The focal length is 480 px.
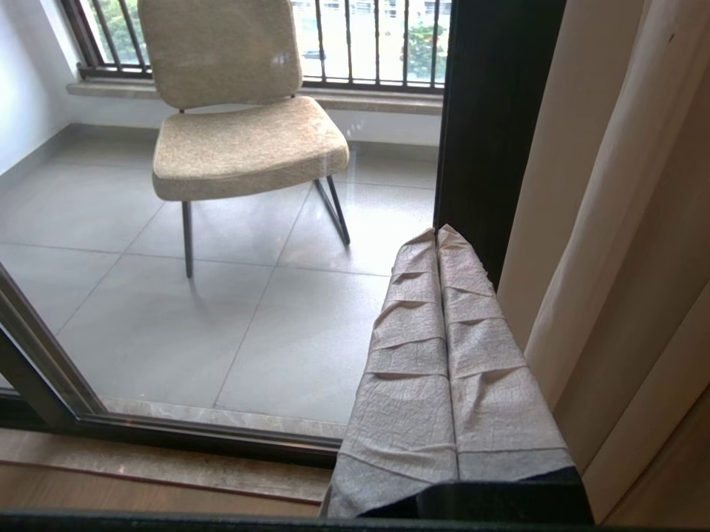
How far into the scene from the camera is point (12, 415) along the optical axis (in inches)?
52.45

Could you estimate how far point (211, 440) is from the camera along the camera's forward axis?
123.3 centimetres

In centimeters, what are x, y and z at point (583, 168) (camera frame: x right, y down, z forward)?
(20.8, -8.9, 41.7)

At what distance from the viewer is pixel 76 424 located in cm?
126.8

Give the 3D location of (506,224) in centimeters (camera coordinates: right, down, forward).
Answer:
(21.0, -5.6, 64.3)

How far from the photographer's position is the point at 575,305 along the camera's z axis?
37.4 cm

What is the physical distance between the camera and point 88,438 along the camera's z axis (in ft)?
4.269

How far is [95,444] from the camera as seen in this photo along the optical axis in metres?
1.291

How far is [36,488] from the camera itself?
1.218 meters

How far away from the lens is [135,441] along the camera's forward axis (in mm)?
1288

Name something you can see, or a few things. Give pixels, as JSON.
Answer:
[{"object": "curtains", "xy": [668, 244]}]
